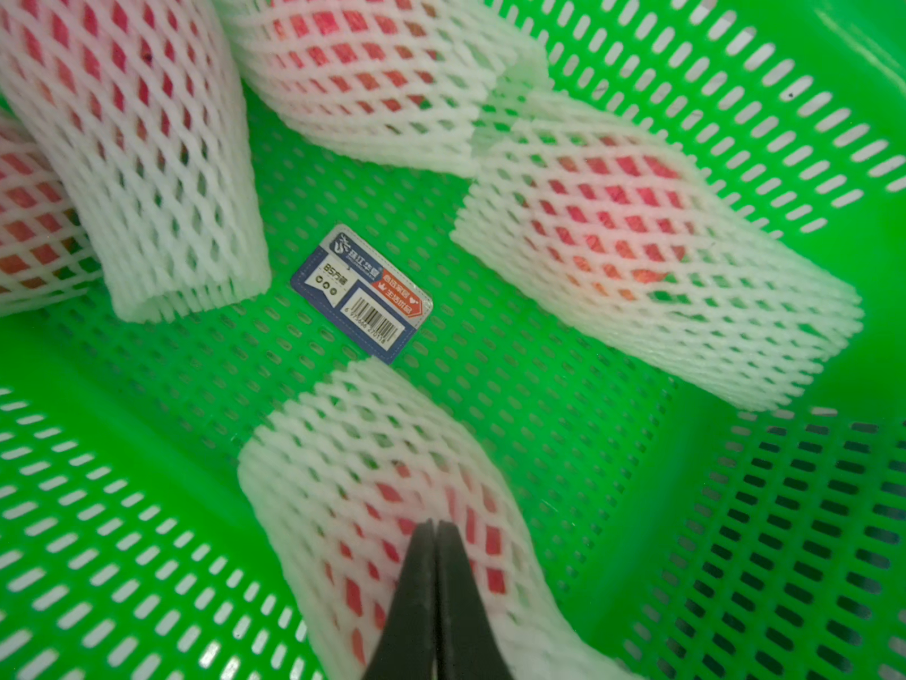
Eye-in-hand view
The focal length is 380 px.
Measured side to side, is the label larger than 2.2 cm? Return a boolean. True
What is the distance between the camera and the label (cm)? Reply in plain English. That's 16.3 cm.
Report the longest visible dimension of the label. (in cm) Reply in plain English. 5.4 cm end to end.
